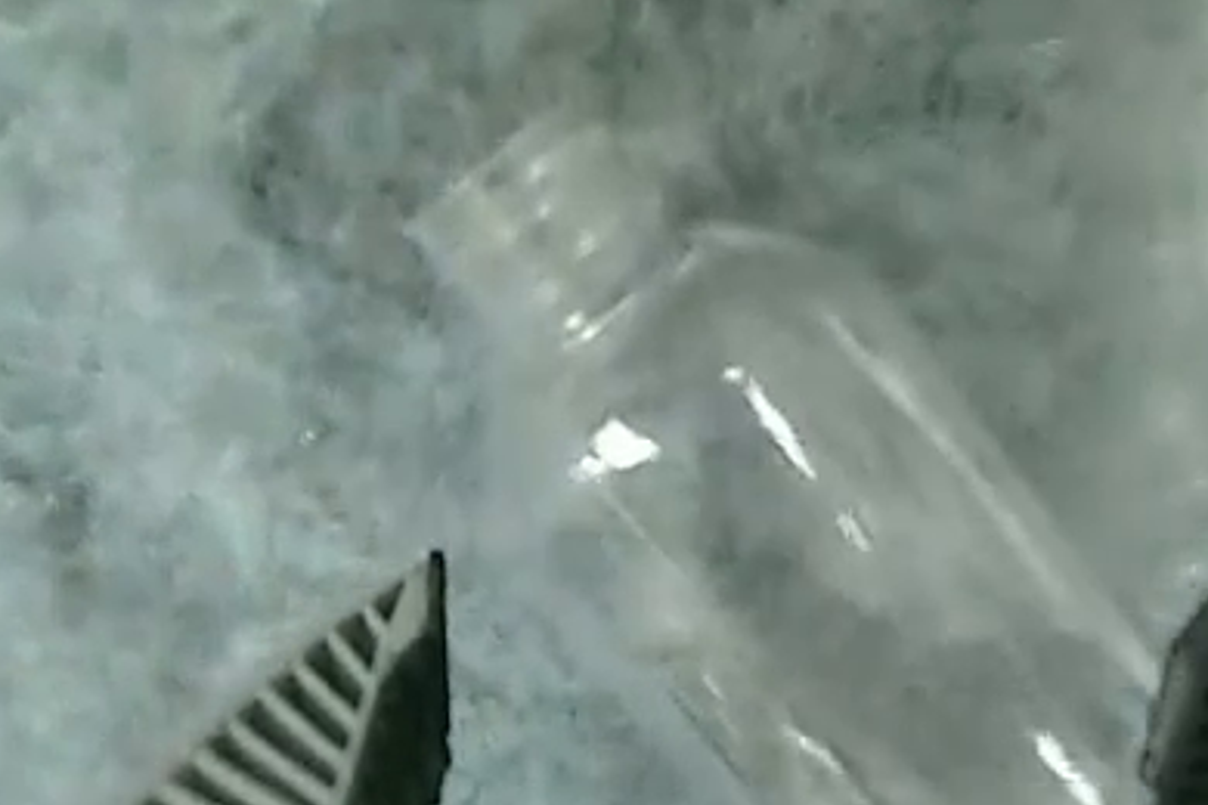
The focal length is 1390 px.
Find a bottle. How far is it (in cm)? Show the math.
Location: (741, 462)
Endpoints: (652, 722), (983, 438)
Size in the image = sqrt((983 - 652)**2 + (722 - 438)**2) = 436 px
True size ~ 4.5 cm
Depth = focal length * true size / size in the image = 1390 * 4.5 / 436 = 14.3 cm
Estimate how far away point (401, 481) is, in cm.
14.2
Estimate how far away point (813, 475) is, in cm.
14.1
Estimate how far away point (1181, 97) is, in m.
0.13
